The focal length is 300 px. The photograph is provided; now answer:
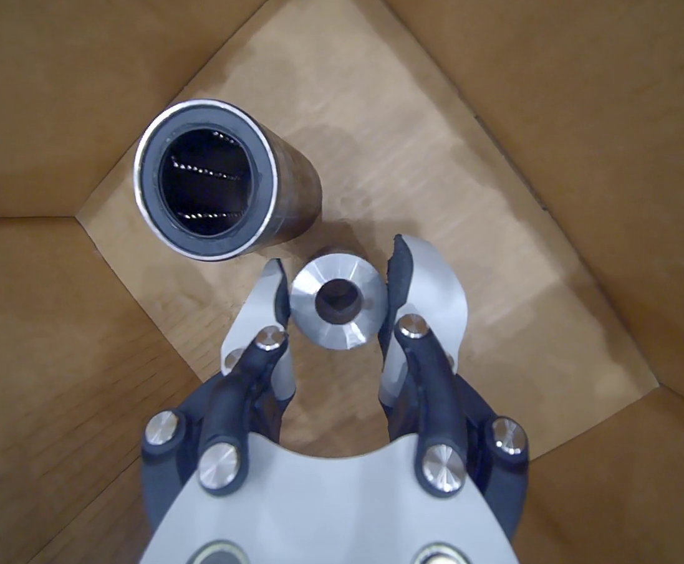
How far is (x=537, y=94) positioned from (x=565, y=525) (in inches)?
7.22

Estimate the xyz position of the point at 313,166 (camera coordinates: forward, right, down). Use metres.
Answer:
(0.149, -0.016, -0.060)

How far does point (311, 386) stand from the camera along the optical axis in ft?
0.583

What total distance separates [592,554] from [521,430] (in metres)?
0.106

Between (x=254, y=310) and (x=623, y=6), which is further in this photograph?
(x=254, y=310)

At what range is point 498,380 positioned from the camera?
0.524 feet

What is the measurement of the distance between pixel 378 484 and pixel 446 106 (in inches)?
5.98

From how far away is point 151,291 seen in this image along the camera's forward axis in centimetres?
17.9

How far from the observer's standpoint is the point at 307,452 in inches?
7.38

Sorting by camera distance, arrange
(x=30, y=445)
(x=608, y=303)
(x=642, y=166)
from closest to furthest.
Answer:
(x=642, y=166)
(x=30, y=445)
(x=608, y=303)

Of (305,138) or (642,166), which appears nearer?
(642,166)

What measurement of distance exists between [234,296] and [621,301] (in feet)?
0.657

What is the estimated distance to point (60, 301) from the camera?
0.144 meters

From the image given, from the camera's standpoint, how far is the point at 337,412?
17.9 centimetres

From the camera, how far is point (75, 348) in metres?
0.139

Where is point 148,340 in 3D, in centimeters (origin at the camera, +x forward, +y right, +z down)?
(17.4, -11.5, 3.5)

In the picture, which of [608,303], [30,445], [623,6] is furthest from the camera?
[608,303]

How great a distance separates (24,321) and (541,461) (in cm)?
27.0

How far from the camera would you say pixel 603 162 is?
8.5 cm

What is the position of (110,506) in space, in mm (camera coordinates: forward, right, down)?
(115, -94, 91)

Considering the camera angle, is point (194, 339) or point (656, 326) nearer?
point (656, 326)

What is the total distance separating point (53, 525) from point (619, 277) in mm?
241

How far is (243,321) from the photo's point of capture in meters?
0.098
